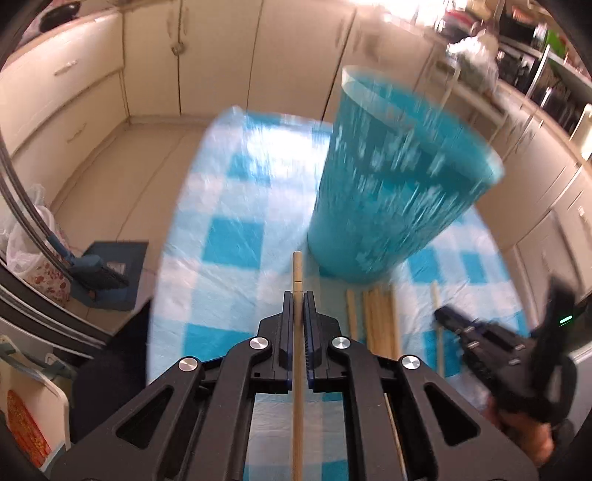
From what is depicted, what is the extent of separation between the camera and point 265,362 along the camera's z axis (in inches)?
2.86

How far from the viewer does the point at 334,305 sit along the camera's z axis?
0.651 feet

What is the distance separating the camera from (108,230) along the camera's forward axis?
62.9 centimetres

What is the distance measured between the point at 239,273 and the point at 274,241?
0.049 m

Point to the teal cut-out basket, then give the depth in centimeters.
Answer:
(392,177), 10.5 centimeters

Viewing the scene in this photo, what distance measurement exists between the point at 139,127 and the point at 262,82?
0.767 meters

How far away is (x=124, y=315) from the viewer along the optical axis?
0.492 m

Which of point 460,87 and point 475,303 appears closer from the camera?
point 475,303

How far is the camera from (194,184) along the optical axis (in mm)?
243

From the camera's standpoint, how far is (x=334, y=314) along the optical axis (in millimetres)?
194

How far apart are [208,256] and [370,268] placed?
14.2 cm

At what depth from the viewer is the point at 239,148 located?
0.292 metres

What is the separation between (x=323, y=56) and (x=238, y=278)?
0.970 meters

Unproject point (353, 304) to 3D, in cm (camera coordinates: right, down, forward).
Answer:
(5.5, 5.9, 20.1)

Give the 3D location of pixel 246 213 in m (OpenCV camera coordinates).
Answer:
(-0.050, -0.029, 0.235)

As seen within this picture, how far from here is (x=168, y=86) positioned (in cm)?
81.1

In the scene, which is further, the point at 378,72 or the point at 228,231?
the point at 378,72

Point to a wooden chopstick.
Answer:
[296, 269]
